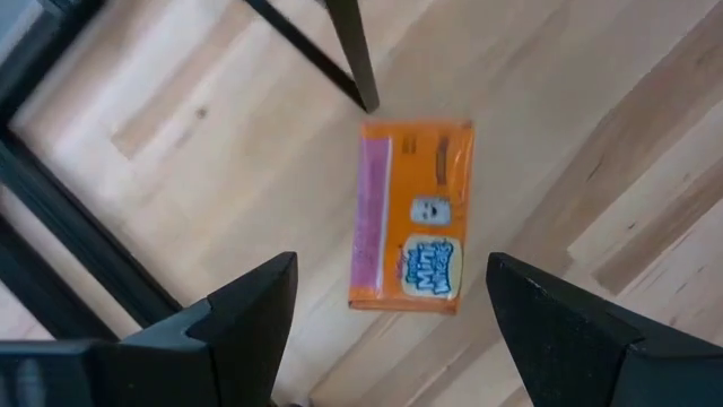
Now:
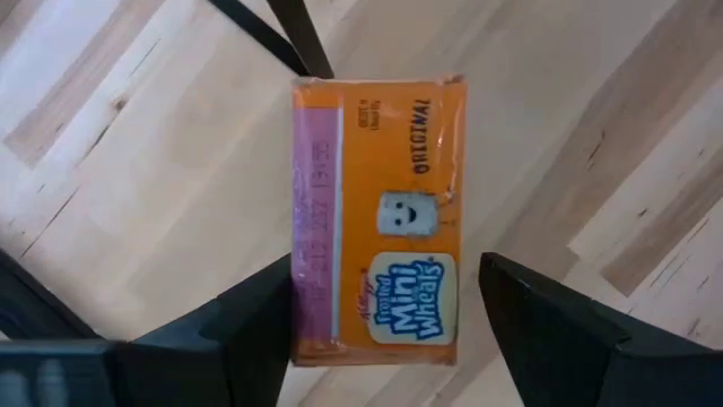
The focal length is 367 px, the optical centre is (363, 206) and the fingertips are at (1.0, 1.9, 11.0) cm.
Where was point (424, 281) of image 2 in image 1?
[440, 255]
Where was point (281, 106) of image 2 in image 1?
[335, 121]
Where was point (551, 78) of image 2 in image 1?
[559, 108]
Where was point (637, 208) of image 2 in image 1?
[627, 222]
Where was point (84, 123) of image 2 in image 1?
[173, 127]
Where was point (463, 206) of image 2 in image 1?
[470, 208]
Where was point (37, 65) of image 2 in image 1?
[139, 79]
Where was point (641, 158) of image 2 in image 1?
[633, 180]
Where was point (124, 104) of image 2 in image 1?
[206, 114]
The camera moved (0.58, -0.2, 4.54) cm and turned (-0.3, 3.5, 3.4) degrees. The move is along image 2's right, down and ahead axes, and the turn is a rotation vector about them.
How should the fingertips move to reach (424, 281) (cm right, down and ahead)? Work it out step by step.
In image 1: (440, 255)
Lens distortion: small
With the camera's turn undone = (440, 255) rotated by (0.3, -3.5, -3.4) degrees = (420, 249)
Shift in y = 249 − 281 = -32 px
Pixels from centre = 249 − 206 = 43 px
Depth = (focal length × move down − pixels from centre × move ahead) ÷ shift = (367 × (-0.2) − 43 × 4.54) ÷ (-32) = (-73.4 − 195.22) ÷ (-32) = -268.62 ÷ (-32) = 8.4 cm
Right of the camera = (x − centre x) × depth ÷ focal length = (424 − 363) × 8.4 ÷ 367 = 1.4 cm
Down from the camera = (y − centre y) × depth ÷ focal length = (281 − 206) × 8.4 ÷ 367 = 1.7 cm
From the fingertips = (right, down, depth) − fingertips = (1.4, 1.7, 8.4) − (1.0, 1.9, 11.0) = (0.4, -0.2, -2.6) cm
Is that point where the fingertips would close? maybe
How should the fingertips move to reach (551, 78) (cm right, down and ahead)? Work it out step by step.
In image 1: (559, 108)
Lens distortion: small
With the camera's turn undone = (559, 108) rotated by (0.3, -3.5, -3.4) degrees = (525, 98)
Shift in x = 525 − 551 = -26 px
Pixels from centre = 525 − 363 = 162 px
Depth = (focal length × move right − pixels from centre × move ahead) ÷ shift = (367 × 0.58 − 162 × 4.54) ÷ (-26) = (212.86 − 735.48) ÷ (-26) = -522.62 ÷ (-26) = 20.1 cm
Right of the camera = (x − centre x) × depth ÷ focal length = (551 − 363) × 20.1 ÷ 367 = 10.3 cm
Down from the camera = (y − centre y) × depth ÷ focal length = (78 − 206) × 20.1 ÷ 367 = -7.0 cm
From the fingertips = (right, down, depth) − fingertips = (10.3, -7.0, 20.1) − (1.0, 1.9, 11.0) = (9.3, -8.9, 9.1) cm
Is that point where the fingertips would close? no
